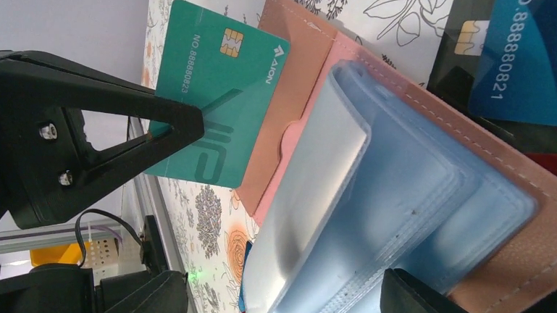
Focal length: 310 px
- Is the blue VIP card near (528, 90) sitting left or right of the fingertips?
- Right.
